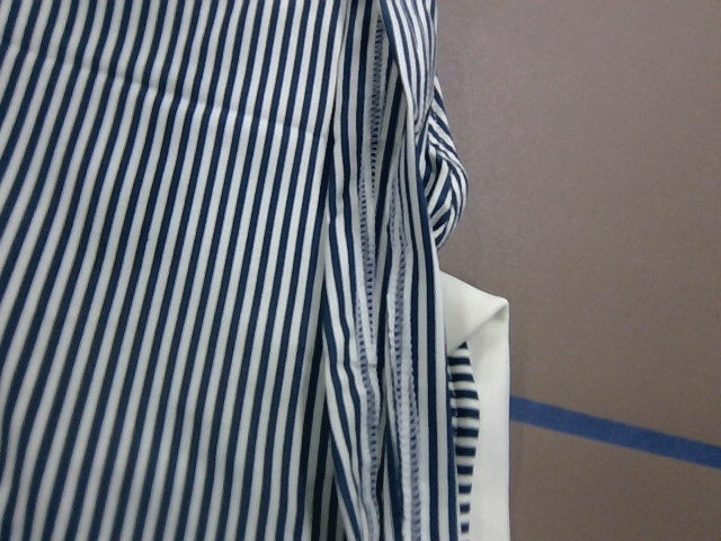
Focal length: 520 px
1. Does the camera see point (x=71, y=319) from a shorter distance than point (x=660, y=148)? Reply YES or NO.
YES.
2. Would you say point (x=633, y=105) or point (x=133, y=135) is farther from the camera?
point (x=633, y=105)
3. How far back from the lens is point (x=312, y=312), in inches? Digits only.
7.5
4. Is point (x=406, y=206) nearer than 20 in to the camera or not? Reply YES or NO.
YES.
